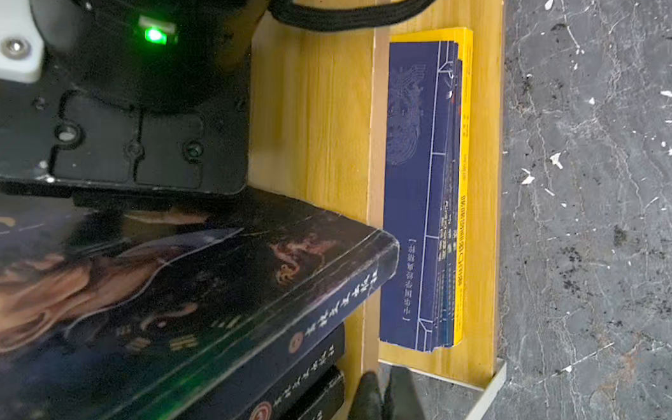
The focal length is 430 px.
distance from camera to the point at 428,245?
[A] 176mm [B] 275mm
[B] 275mm
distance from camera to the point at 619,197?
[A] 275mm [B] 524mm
[A] 275mm
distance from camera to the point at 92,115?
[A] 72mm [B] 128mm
[B] 128mm
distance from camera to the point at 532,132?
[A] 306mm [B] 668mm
[A] 306mm
